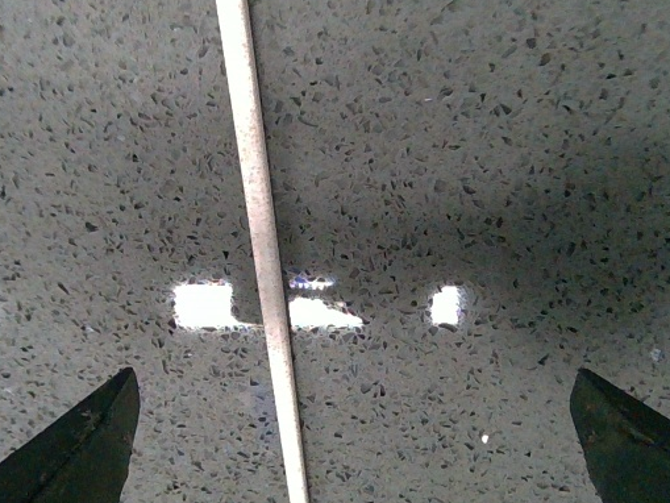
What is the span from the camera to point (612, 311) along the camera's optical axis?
0.458ft

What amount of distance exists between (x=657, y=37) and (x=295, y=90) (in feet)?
0.28

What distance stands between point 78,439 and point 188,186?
0.08 meters

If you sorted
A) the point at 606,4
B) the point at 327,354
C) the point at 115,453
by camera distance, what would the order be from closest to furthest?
the point at 115,453 < the point at 606,4 < the point at 327,354

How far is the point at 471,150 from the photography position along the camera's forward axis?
0.436 feet

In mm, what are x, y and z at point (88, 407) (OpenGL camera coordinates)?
(-39, -25, -79)

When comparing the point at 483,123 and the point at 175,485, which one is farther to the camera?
the point at 175,485

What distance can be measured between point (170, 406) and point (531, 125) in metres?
0.13

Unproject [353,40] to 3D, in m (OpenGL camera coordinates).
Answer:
(0.004, 0.052, -0.130)

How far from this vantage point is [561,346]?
5.61 inches

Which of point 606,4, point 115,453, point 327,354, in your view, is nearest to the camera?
point 115,453

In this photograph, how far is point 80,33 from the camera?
0.441 ft

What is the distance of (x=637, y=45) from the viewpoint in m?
0.12

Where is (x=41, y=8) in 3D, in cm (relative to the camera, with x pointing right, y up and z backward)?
(-7.7, 6.4, -13.4)

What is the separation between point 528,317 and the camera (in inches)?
5.58

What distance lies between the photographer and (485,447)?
151mm

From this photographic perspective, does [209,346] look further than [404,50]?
Yes

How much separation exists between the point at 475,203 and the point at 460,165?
1.1cm

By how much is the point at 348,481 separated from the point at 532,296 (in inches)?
3.05

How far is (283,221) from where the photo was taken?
142 millimetres

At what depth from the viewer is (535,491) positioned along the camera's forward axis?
15.3cm

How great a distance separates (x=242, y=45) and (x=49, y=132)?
2.39 inches

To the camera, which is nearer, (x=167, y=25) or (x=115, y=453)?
(x=115, y=453)
